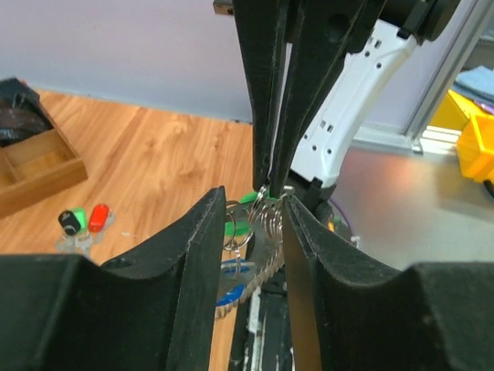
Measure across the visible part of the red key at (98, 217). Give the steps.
Actual size ≈ 4.2 cm
Endpoints: (93, 231), (104, 205)
Apparent size = sqrt((104 - 93)^2 + (231 - 205)^2) = 28 px
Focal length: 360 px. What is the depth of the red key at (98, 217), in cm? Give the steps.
Distance from the camera = focal length * actual size / apparent size = 360 * 4.2 / 28 = 54.0 cm
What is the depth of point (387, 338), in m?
0.04
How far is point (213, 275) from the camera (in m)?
0.12
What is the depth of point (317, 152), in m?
0.43
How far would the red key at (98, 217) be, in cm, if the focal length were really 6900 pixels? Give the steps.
Distance from the camera = focal length * actual size / apparent size = 6900 * 4.2 / 28 = 1035.0 cm
